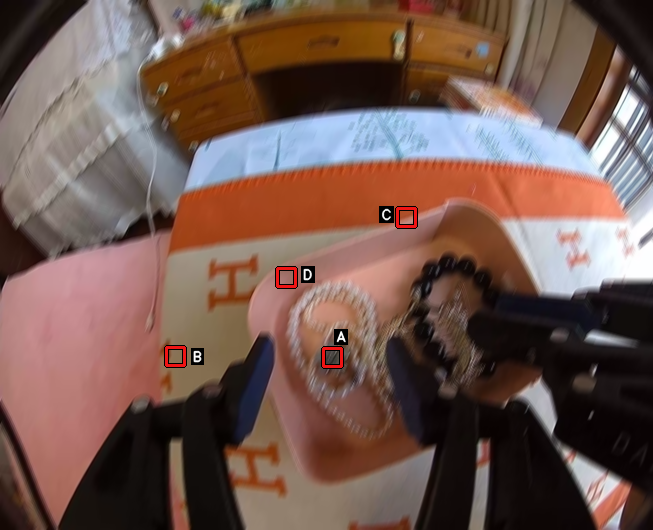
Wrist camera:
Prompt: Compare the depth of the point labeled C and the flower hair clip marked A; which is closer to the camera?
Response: The flower hair clip marked A

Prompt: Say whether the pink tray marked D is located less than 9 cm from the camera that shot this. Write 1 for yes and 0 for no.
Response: 0

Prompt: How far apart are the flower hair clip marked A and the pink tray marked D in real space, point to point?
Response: 5.7 cm

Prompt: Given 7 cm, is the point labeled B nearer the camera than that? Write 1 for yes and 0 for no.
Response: 0

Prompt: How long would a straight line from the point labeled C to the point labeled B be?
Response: 22.9 cm

